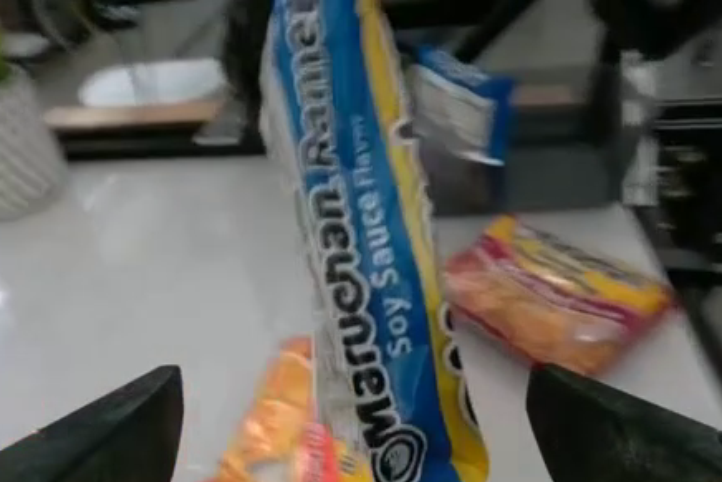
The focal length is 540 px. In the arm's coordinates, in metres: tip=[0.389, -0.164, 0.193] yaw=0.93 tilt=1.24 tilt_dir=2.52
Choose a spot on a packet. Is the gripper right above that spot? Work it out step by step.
Packet: pixel (376, 282)
Spot straight below the gripper: below the picture
Error right in the picture ≈ 0.006 m
Error up in the picture ≈ 0.034 m
Picture right, in the arm's axes = (cos(yaw), sin(yaw)) = (cos(0.93), sin(0.93)) = (0.598, 0.802)
Picture up, in the arm's axes = (-sin(yaw), cos(yaw)) = (-0.802, 0.598)
Move = error right × picture right + error up × picture up = 0.006 × (0.598, 0.802) + 0.034 × (-0.802, 0.598) = (-0.024, 0.025) m
Goal = tip + move = (0.389, -0.164) + (-0.024, 0.025) = (0.365, -0.139) m
Length of the move = √((-0.024)² + 0.025²) = 0.035 m
Lined up (within 0.02 m)? 0.035 ≥ 0.02, so no
